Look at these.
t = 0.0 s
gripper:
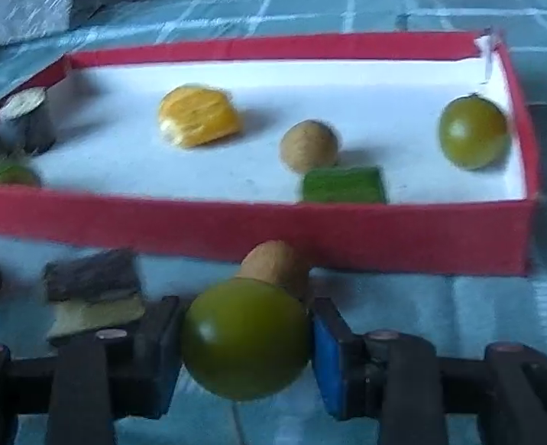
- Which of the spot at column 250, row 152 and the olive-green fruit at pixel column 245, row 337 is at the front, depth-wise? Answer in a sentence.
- The nearer to the camera, of the spot at column 250, row 152 and the olive-green fruit at pixel column 245, row 337, is the olive-green fruit at pixel column 245, row 337.
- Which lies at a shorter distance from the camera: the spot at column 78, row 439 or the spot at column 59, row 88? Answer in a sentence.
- Of the spot at column 78, row 439 and the spot at column 59, row 88, the lower depth value goes to the spot at column 78, row 439.
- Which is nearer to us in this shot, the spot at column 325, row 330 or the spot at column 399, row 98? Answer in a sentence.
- Of the spot at column 325, row 330 and the spot at column 399, row 98, the camera is closer to the spot at column 325, row 330.
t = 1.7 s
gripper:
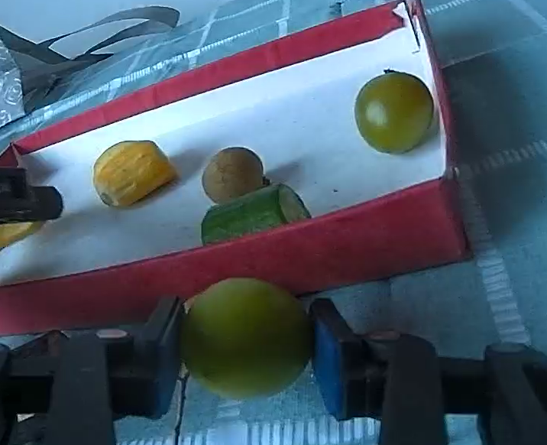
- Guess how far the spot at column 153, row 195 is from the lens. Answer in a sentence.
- The spot at column 153, row 195 appears at a camera distance of 31.2 cm.
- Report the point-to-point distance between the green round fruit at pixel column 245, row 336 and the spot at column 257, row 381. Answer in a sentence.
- The Euclidean distance from the green round fruit at pixel column 245, row 336 to the spot at column 257, row 381 measures 1.1 cm.
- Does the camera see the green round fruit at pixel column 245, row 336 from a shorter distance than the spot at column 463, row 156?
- Yes.
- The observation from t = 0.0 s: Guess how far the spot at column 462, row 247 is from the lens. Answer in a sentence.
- Relative to the camera, the spot at column 462, row 247 sits at a depth of 20.2 cm.
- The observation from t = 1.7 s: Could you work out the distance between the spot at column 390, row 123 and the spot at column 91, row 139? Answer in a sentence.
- distance from the spot at column 390, row 123 to the spot at column 91, row 139 is roughly 24.5 cm
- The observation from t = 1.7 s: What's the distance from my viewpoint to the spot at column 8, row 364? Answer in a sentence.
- The spot at column 8, row 364 is at a depth of 8.3 cm.
